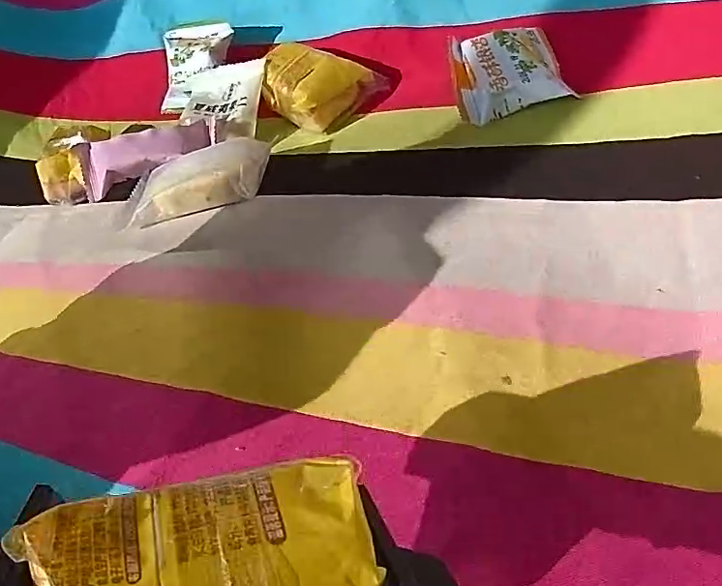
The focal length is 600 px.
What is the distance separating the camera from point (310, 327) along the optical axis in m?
0.21

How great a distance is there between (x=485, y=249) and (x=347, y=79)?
0.16 m

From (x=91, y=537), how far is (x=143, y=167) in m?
0.28

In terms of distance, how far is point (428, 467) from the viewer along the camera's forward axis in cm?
16.2

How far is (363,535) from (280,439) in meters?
0.09

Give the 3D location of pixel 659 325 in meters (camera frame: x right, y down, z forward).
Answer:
(0.104, 0.008, 0.187)

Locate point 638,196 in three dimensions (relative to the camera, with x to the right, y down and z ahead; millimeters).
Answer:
(123, -43, 238)

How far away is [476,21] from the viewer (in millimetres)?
345

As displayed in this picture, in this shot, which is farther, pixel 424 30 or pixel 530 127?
pixel 424 30

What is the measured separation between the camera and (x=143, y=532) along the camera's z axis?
8.5 cm

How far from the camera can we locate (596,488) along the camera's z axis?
148 millimetres

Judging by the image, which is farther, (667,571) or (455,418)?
(455,418)

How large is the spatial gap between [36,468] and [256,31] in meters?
0.34

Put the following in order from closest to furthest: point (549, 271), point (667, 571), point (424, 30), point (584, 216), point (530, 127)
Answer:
1. point (667, 571)
2. point (549, 271)
3. point (584, 216)
4. point (530, 127)
5. point (424, 30)

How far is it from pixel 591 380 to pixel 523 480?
4.2cm

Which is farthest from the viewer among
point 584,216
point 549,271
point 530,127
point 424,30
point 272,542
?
point 424,30

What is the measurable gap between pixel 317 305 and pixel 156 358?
0.07m

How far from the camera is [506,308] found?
20.5 centimetres

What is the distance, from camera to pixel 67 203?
352 millimetres

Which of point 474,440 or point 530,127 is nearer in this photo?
point 474,440

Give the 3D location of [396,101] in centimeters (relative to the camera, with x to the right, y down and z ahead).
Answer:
(2.6, -11.5, 35.0)

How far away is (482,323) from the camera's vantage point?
0.20m

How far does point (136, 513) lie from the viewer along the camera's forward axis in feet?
0.29
